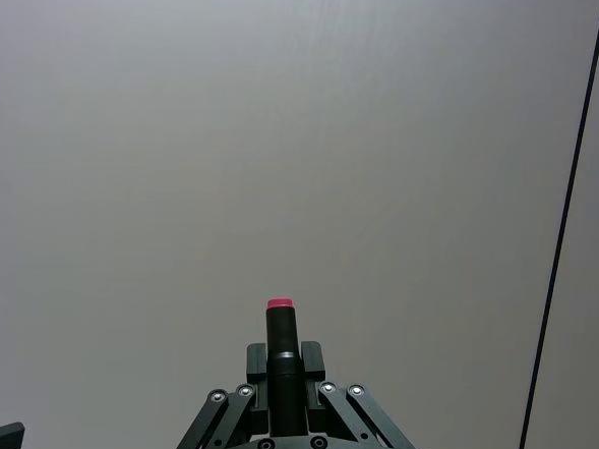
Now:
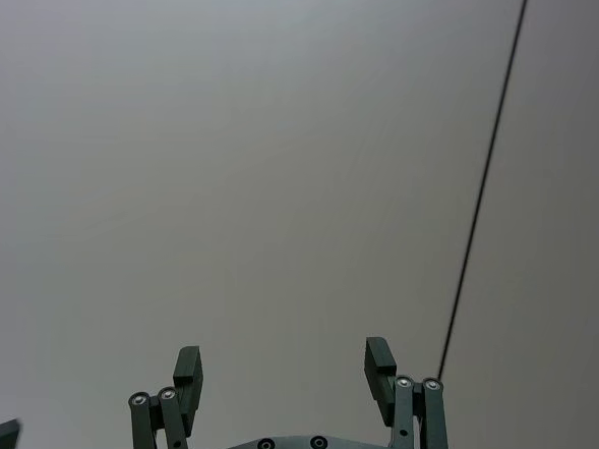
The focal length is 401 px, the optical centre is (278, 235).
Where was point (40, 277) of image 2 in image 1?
[98, 341]
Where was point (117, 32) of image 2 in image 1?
[167, 109]
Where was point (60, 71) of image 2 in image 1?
[116, 149]
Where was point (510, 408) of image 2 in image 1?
out of view
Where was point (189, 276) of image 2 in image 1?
[239, 341]
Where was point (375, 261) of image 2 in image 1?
[432, 328]
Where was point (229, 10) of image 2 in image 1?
[272, 80]
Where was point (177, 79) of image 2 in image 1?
[223, 150]
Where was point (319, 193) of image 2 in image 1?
[369, 259]
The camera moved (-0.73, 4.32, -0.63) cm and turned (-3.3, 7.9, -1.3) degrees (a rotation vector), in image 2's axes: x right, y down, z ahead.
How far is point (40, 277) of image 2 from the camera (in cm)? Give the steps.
Same point in image 1: (98, 341)
Lens distortion: small
With the camera's turn undone = (98, 341) rotated by (3.3, -7.9, 1.3) degrees = (28, 319)
Parallax in y = 319 - 277 = 42 px
Pixels from centre = 319 - 235 = 84 px
Depth = (focal length × move down - pixels from centre × move ahead) / parallax = (401 × 4.32 - 84 × (-0.63)) / 42 = (1732.32 - (-52.92)) / 42 = 1785.24 / 42 = 42.5 cm
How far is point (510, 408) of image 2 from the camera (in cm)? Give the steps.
Same point in image 1: out of view, so can't triangulate
Depth by eye ≈ 43.4 cm
